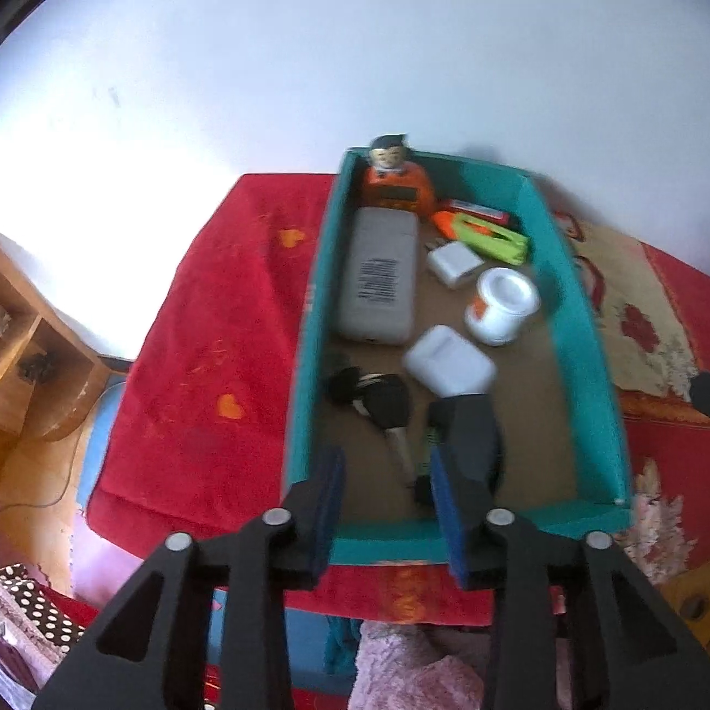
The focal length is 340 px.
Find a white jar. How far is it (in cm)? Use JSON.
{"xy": [501, 305], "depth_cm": 21.9}
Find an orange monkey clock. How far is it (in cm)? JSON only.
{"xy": [398, 182], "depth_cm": 30.0}
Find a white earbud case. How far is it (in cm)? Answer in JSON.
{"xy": [447, 362], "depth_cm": 22.2}
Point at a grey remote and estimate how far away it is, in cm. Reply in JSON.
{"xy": [379, 281], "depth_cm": 26.0}
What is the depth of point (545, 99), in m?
0.263
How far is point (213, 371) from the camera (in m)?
0.238
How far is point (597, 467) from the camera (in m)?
0.176
